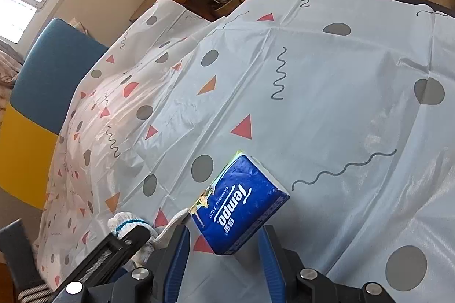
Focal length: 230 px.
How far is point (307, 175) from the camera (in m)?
0.17
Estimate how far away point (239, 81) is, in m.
0.25
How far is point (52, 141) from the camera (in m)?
0.69
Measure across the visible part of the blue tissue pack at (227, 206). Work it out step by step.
Real span ≈ 5.5 cm
Edges: (208, 187), (255, 233)
Span in the image = sqrt((255 - 208)^2 + (233 - 187)^2) = 66 px
